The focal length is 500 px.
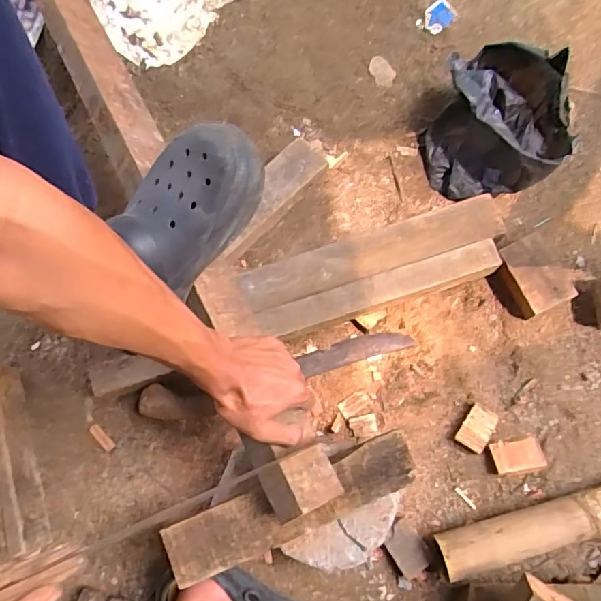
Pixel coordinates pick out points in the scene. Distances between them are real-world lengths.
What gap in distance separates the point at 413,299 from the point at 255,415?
1.049 feet

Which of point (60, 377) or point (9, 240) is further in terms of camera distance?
point (60, 377)

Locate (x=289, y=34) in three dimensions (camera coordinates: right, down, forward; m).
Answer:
(-0.018, -0.422, 0.801)

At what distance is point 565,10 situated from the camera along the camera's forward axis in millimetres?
769

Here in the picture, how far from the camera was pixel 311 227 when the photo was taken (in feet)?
2.372

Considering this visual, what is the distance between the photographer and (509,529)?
0.576m

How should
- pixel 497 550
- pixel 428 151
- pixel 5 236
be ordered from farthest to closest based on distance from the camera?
pixel 428 151, pixel 497 550, pixel 5 236

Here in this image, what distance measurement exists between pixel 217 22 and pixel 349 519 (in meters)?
0.750

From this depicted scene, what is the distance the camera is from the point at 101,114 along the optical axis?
668 millimetres

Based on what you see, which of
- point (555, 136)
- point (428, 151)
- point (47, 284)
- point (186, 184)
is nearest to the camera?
point (47, 284)

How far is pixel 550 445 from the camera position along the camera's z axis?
0.644m

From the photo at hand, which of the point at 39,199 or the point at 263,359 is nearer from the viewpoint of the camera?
the point at 39,199

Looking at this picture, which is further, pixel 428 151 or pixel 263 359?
pixel 428 151

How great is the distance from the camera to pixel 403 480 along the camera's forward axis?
1.769 ft

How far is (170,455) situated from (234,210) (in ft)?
1.135

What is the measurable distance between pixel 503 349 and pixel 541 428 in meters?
0.111

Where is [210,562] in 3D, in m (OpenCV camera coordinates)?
(-0.092, 0.270, 0.519)

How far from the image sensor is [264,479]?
0.489 metres

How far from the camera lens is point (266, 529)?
528 mm

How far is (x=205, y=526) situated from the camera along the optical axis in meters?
0.530

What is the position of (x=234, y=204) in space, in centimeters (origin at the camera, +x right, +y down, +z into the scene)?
(-6.5, -9.4, 49.5)

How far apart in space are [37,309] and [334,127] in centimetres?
57.4

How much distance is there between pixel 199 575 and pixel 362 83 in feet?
2.258
